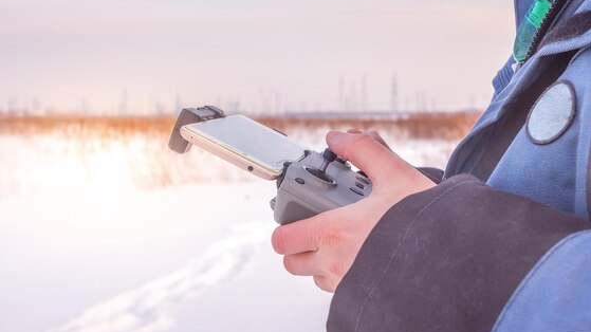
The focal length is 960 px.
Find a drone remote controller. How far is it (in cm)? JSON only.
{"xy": [296, 176], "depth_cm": 64.6}
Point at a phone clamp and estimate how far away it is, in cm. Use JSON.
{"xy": [191, 118], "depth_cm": 72.9}
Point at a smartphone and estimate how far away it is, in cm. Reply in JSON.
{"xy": [244, 144], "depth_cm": 70.9}
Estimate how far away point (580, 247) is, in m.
0.48
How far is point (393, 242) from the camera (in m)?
0.52
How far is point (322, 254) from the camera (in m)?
0.57
